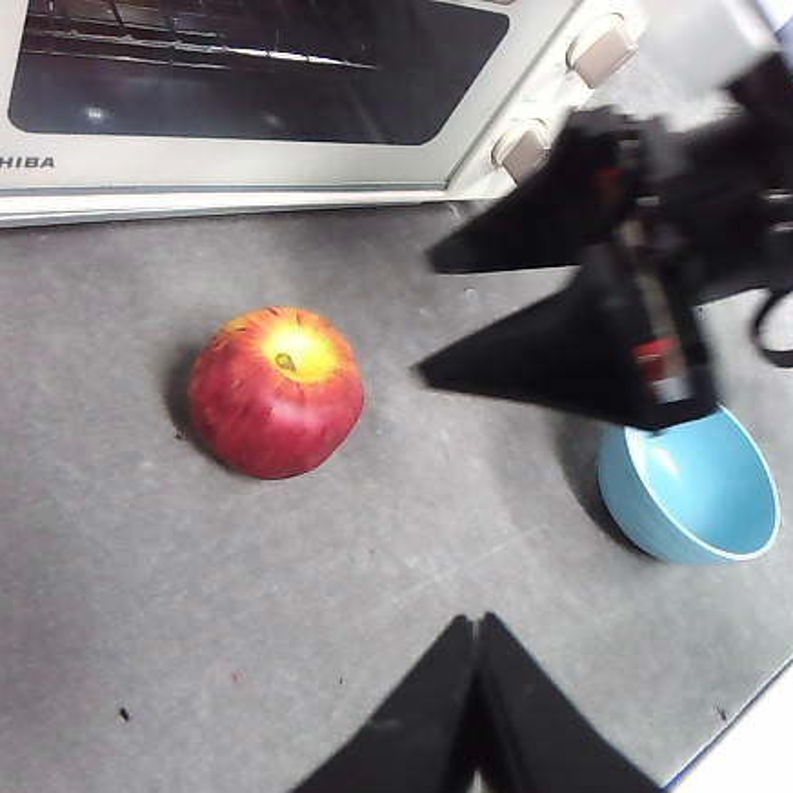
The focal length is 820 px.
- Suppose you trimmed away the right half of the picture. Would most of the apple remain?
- Yes.
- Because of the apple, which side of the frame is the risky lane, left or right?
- Left.
